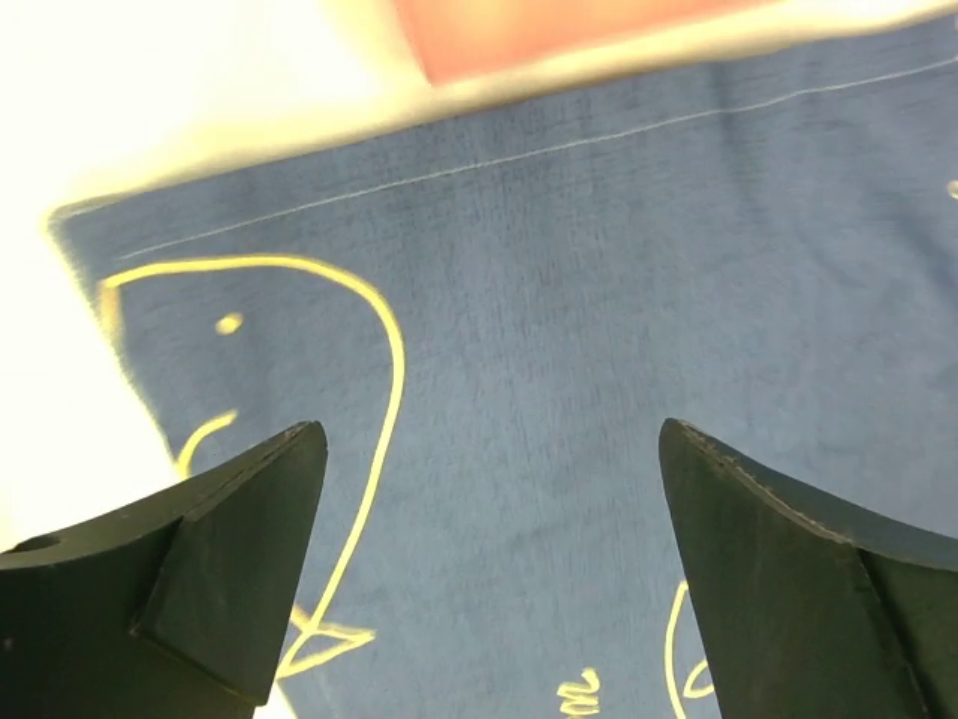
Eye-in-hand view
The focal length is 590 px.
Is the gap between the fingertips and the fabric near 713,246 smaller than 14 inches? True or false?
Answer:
true
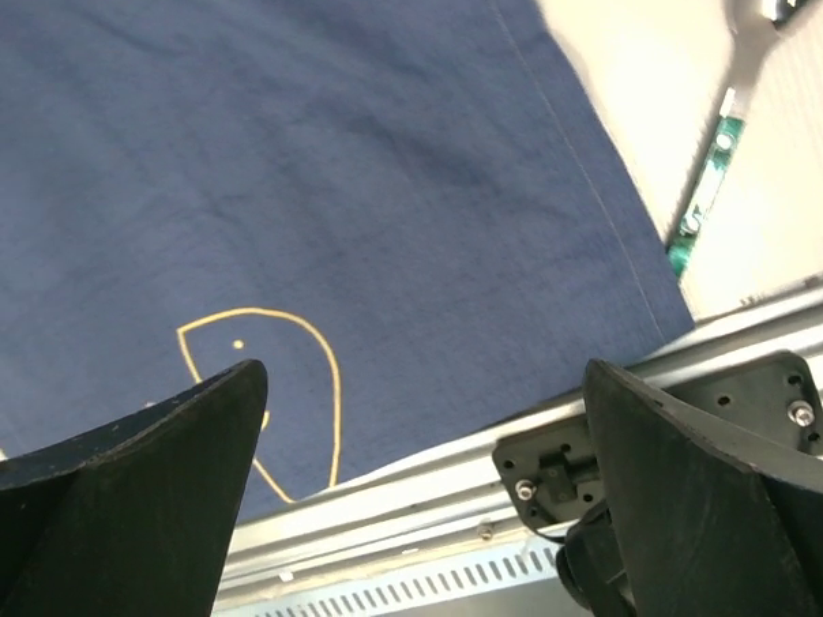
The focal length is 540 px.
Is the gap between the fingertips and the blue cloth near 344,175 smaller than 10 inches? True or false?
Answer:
true
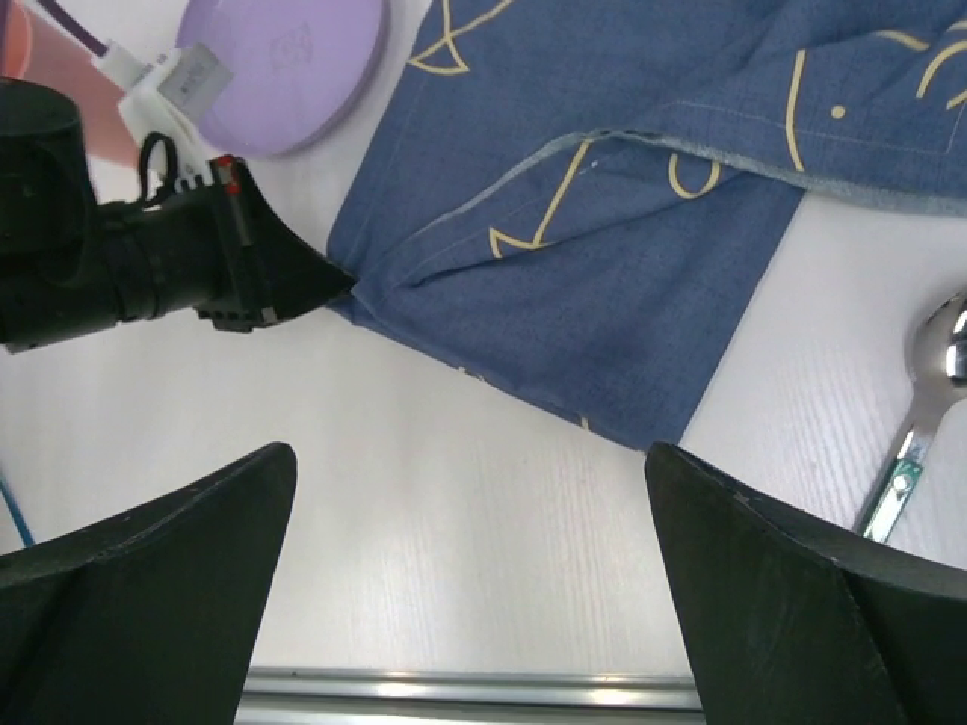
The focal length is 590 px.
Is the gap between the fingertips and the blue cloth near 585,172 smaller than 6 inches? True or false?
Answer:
false
